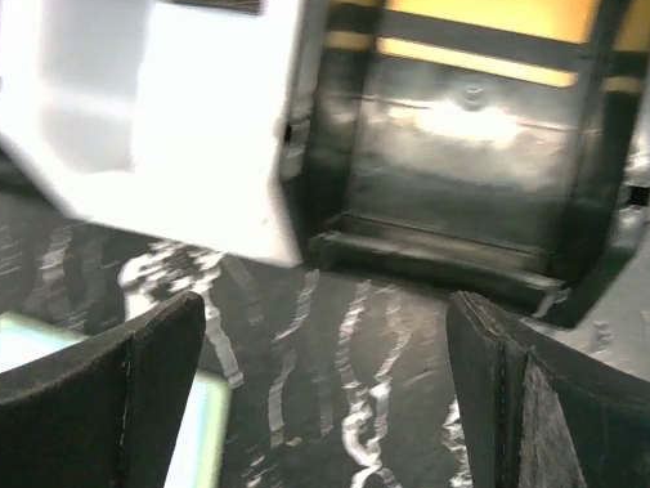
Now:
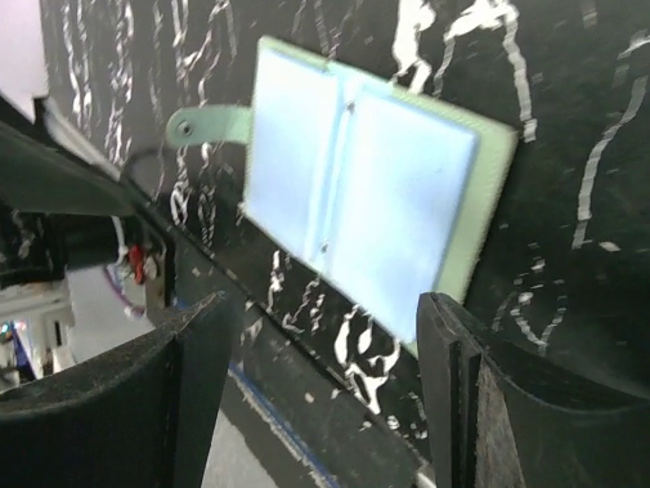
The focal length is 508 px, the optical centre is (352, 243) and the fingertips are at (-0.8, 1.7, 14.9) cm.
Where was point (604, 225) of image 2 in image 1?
[290, 431]
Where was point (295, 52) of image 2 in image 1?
[38, 324]
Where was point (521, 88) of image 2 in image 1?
[225, 356]
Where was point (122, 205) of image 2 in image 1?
out of view
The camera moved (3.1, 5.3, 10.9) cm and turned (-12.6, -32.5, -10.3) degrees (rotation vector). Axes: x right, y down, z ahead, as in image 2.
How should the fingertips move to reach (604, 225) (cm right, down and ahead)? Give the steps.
Match in image 1: (290, 431)
Lens distortion: small
Corrected for the turn = (290, 431) rotated by (12.6, 32.5, 10.3) degrees = (564, 332)
Shift in y = 332 - 225 = 107 px
Pixels from centre = 332 - 243 = 89 px
Depth = (focal length * move down - pixels from centre * move ahead) / shift = (508 * 5.3 - 89 * 10.9) / 107 = (2692.4 - 970.1) / 107 = 1722.3 / 107 = 16.1 cm
Right of the camera = (x - centre x) * depth / focal length = (604 - 352) * 16.1 / 508 = 8.0 cm
Down from the camera = (y - centre y) * depth / focal length = (225 - 243) * 16.1 / 508 = -0.6 cm
Offset = (right, down, depth) - fingertips = (8.0, -0.6, 16.1) - (-0.8, 1.7, 14.9) = (8.8, -2.3, 1.2) cm
Would closing now pinch that exact spot? no
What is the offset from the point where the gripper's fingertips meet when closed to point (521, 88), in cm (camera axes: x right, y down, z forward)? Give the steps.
Match in image 1: (225, 356)
Lens distortion: small
Corrected for the turn = (225, 356) rotated by (12.6, 32.5, 10.3) degrees = (513, 243)
Shift in y = 243 - 88 = 155 px
Pixels from centre = 243 - 243 = 0 px
Depth = (focal length * move down - pixels from centre * move ahead) / shift = (508 * 5.3 - 0 * 10.9) / 155 = (2692.4 - 0) / 155 = 2692.4 / 155 = 17.4 cm
Right of the camera = (x - centre x) * depth / focal length = (521 - 352) * 17.4 / 508 = 5.8 cm
Down from the camera = (y - centre y) * depth / focal length = (88 - 243) * 17.4 / 508 = -5.3 cm
Offset = (right, down, depth) - fingertips = (5.8, -5.3, 17.4) - (-0.8, 1.7, 14.9) = (6.6, -7.0, 2.5) cm
Would closing now pinch that exact spot? no
